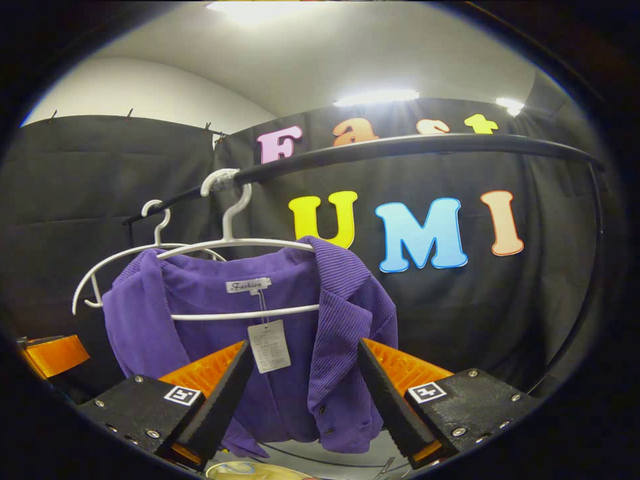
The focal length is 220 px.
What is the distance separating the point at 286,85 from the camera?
235.6 centimetres

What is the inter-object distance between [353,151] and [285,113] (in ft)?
13.522

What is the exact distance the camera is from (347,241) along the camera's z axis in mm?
962

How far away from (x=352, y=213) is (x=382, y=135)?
18.49 inches

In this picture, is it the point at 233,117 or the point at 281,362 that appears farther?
the point at 233,117

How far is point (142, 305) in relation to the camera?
17.4 centimetres

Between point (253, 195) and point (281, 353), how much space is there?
103.8 centimetres

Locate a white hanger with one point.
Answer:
(228, 241)

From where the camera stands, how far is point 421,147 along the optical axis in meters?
0.145

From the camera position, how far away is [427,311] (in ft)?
2.537

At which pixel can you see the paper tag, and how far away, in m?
(269, 345), 0.250 m

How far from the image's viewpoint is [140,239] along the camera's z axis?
0.870 metres

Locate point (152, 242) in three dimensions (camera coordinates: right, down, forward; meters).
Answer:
(-0.944, 0.008, 0.942)

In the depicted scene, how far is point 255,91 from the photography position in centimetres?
238.7

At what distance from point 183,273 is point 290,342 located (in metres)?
0.178

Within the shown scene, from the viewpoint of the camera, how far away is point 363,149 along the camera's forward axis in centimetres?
16.1

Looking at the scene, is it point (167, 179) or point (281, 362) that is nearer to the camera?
point (281, 362)

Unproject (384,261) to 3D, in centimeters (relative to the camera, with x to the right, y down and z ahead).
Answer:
(27.5, 10.3, 87.8)

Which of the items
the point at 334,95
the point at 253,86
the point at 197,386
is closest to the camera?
the point at 197,386

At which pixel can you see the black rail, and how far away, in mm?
(409,143), 146 mm
